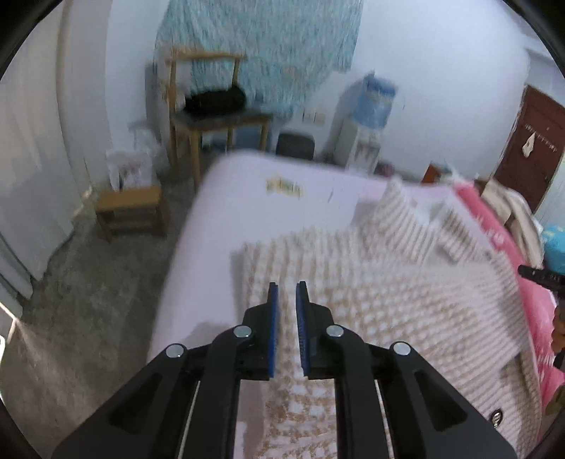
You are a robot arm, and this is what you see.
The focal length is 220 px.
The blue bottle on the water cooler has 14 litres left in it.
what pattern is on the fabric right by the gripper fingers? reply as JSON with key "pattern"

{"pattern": "checked"}

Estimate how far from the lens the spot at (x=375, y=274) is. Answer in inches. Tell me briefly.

About 7.6 in from the camera.

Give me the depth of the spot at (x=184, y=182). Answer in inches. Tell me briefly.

It's roughly 43.4 in from the lens.

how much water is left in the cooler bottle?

14 litres

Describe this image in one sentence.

A black two-finger gripper is over a pale cloth item lying on a light lilac surface, in a room with curtains, wooden furniture and a water cooler behind.

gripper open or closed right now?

nearly closed, small gap left

